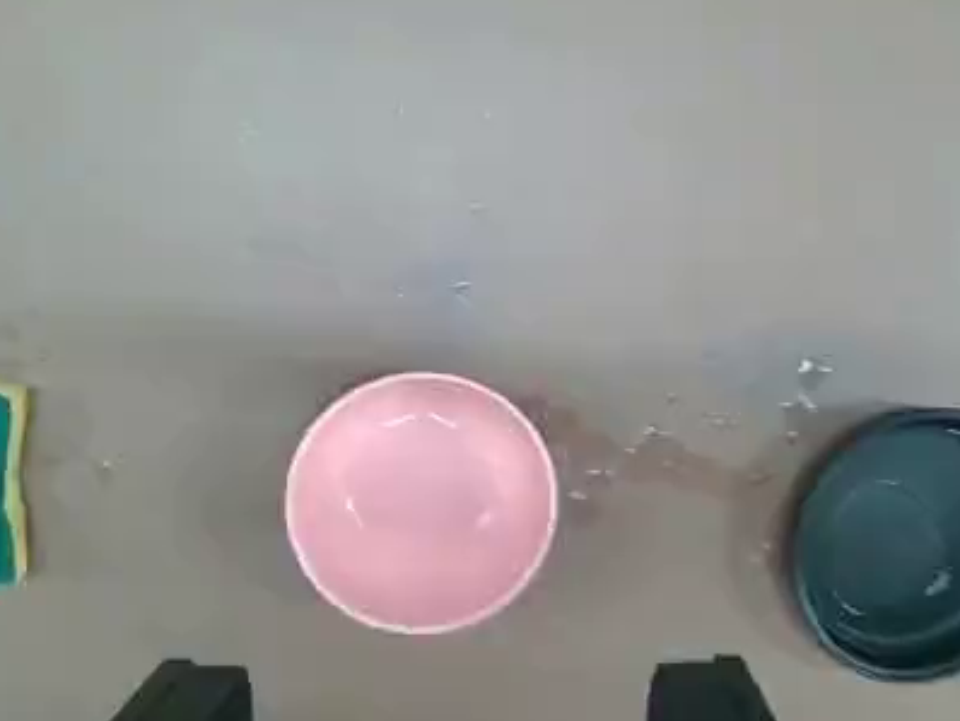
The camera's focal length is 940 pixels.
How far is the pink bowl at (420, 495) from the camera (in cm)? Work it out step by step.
Actual size ≈ 13.6 cm
Edge pixels: (285, 502), (555, 502)
Apparent size = 555 - 285 = 270 px
Distance from the camera = focal length · actual size / apparent size = 940 · 13.6 / 270 = 47.3 cm
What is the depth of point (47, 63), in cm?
46.1
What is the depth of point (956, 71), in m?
0.515
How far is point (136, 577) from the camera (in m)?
0.509
